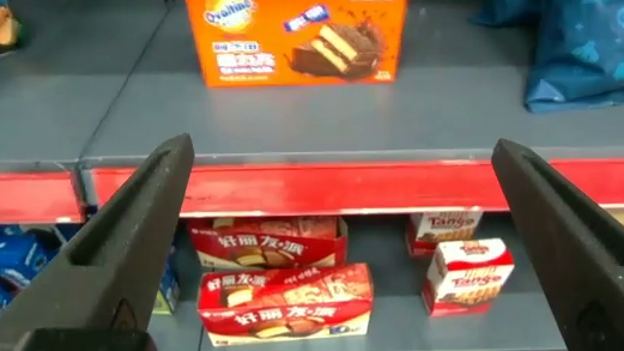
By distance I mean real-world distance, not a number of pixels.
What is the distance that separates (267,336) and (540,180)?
567 mm

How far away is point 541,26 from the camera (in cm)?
36.2

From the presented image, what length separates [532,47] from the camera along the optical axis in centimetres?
41.7

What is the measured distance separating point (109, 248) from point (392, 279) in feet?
2.092

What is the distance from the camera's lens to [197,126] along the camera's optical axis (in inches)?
12.87

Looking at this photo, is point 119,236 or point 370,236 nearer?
point 119,236

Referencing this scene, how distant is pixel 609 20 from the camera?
0.298 meters

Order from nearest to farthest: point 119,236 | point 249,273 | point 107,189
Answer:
point 119,236
point 107,189
point 249,273

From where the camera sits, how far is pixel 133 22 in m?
0.471

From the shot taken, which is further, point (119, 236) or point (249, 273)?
point (249, 273)

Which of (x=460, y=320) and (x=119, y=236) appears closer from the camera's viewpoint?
(x=119, y=236)

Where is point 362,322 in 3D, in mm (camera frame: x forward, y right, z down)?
(593, 75, 221)

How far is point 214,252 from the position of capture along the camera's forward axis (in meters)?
0.675

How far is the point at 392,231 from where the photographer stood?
0.727 meters

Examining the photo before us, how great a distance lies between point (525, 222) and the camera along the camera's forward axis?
10.3cm

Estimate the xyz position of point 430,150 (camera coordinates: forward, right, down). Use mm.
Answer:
(299, 91, -19)

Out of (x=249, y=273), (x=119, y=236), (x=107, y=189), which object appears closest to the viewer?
(x=119, y=236)

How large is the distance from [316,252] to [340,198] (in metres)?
0.348

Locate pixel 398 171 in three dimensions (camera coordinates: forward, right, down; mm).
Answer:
(298, 66, -3)

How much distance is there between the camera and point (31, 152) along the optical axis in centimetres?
30.6

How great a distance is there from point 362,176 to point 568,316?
0.217m

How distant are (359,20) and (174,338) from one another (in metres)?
0.553

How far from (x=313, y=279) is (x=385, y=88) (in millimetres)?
320
